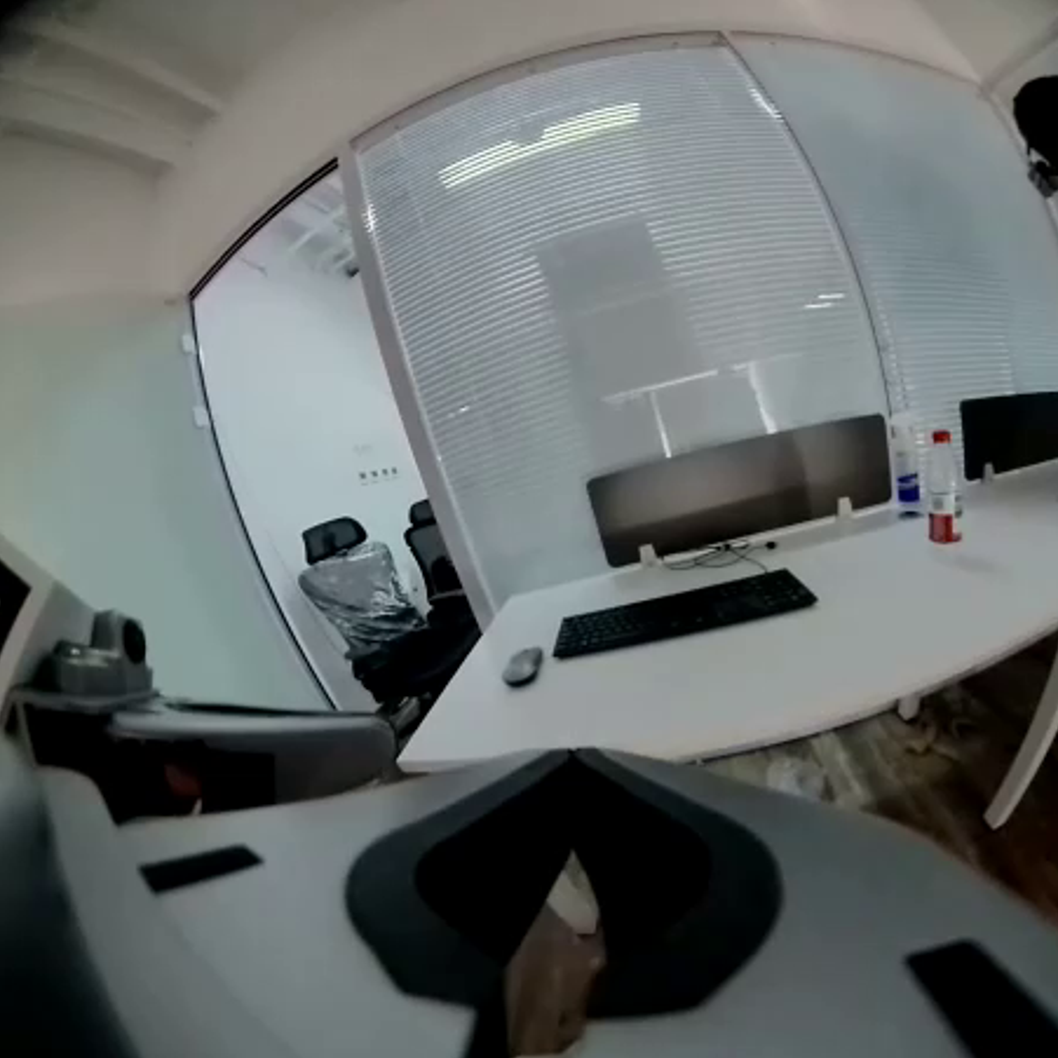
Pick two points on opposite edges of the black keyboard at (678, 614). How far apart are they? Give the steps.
Physical span ≈ 44.0 cm
Opposite edges: (557, 642), (804, 586)
Span in the image = sqrt((804 - 557)^2 + (642 - 586)^2) = 253 px
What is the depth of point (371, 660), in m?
1.445
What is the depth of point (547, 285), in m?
0.755
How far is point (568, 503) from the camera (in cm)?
92.3
